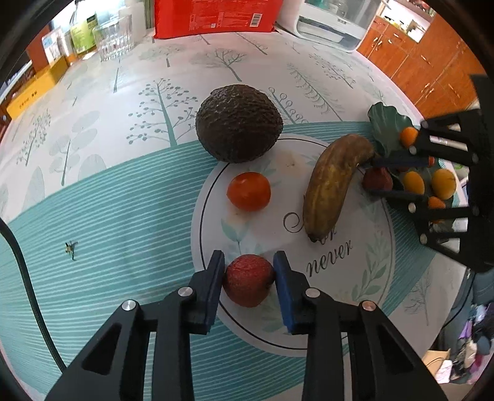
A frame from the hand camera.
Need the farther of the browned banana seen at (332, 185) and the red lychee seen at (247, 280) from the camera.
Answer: The browned banana
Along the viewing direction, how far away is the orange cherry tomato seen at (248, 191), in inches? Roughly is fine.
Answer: 5 in
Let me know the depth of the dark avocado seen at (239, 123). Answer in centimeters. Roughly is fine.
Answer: 11 cm
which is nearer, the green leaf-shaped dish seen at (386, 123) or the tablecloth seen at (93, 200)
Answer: The tablecloth
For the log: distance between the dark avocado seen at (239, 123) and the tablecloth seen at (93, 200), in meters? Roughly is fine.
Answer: 0.14 m
